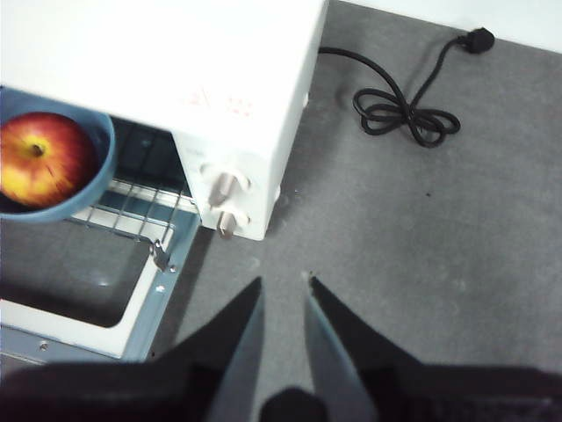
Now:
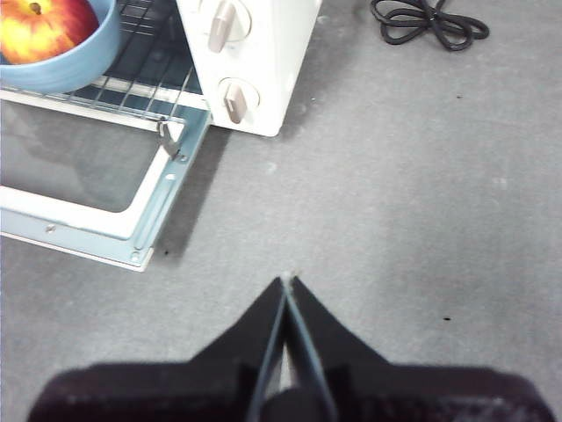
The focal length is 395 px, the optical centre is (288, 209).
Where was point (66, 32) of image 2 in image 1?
[65, 176]
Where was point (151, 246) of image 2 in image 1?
hidden
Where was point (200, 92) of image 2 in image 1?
[190, 196]
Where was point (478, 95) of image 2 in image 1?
[445, 193]
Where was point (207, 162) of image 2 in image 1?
[194, 256]
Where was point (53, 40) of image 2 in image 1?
[52, 185]
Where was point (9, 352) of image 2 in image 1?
out of view
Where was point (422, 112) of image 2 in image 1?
[395, 210]
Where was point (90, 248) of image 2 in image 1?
hidden
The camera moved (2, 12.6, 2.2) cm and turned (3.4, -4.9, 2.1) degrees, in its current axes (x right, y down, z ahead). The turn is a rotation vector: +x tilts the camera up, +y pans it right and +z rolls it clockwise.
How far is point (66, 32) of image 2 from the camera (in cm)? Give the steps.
Same point in image 1: (65, 176)
Lens distortion: small
Corrected for the turn = (65, 176) rotated by (-3.4, 4.9, -2.1) degrees = (108, 208)
Disparity in y = 208 − 32 = 176 px
Pixels from centre = 208 − 209 = -1 px
Depth = (focal length × move down − pixels from centre × move ahead) ÷ disparity = (395 × 12.6 − (-1) × 2.2) ÷ 176 = (4977 − (-2.2)) ÷ 176 = 4979.2 ÷ 176 = 28.3 cm
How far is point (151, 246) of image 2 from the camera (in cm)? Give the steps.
Same point in image 1: hidden, so can't triangulate
Depth ≈ 31.3 cm
